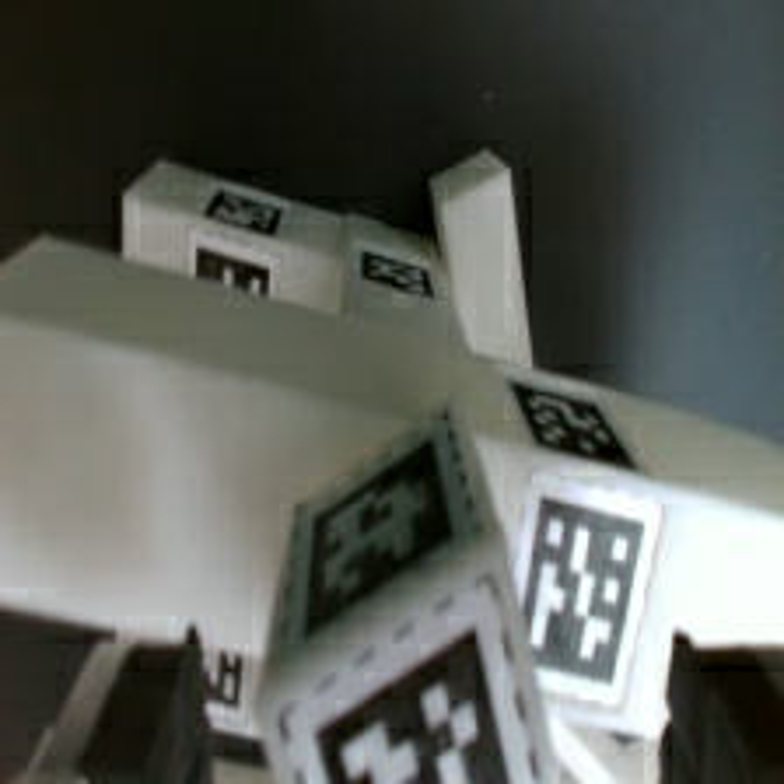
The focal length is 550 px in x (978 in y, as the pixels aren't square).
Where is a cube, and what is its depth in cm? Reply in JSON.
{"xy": [397, 652], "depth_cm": 6.5}
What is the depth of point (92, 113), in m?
0.177
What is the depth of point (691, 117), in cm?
18.9
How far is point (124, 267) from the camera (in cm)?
11.4
